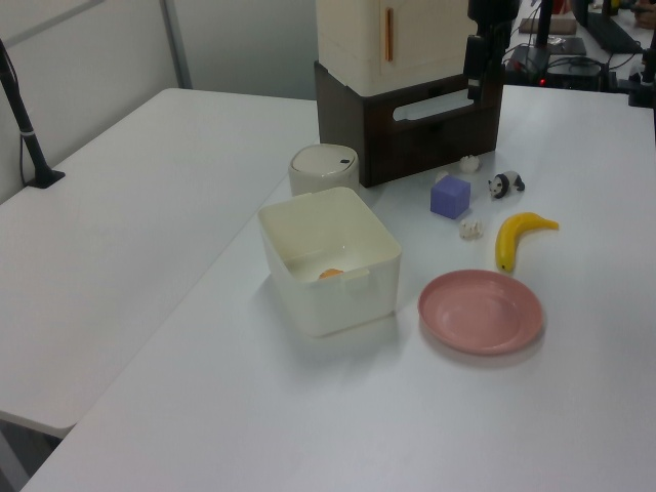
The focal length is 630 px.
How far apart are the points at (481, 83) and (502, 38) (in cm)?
8.0
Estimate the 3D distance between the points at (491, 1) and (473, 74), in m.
0.10
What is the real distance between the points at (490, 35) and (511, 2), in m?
0.05
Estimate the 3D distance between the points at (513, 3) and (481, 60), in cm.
9.1
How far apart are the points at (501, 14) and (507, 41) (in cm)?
11.7
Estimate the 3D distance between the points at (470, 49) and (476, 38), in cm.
1.7
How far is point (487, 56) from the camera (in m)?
0.95
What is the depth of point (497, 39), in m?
0.95
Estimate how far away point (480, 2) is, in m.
0.91
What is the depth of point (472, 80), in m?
0.96
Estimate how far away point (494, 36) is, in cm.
94.8
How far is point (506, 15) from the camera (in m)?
0.92
